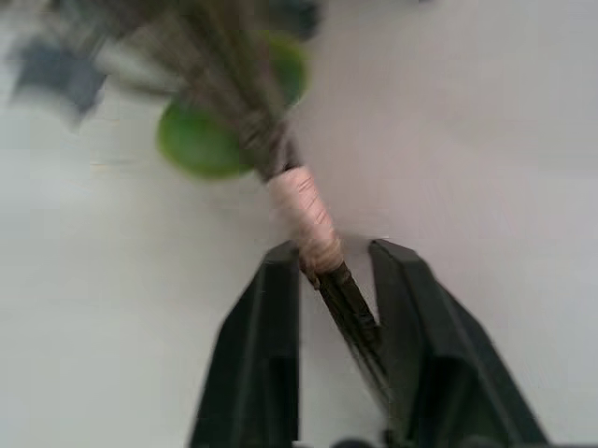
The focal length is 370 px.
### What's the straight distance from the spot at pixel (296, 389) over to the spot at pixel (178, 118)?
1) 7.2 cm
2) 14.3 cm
1

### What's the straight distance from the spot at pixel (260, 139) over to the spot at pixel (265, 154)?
0.4 cm

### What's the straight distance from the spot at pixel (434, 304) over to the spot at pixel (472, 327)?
0.8 cm

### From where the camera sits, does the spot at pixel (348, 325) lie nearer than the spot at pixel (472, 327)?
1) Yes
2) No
2

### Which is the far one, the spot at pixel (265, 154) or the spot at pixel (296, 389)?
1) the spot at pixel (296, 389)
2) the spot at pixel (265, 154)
2

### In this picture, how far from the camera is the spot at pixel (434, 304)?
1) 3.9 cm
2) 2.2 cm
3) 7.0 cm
3

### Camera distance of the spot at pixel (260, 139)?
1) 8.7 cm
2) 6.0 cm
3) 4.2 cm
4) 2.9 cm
1

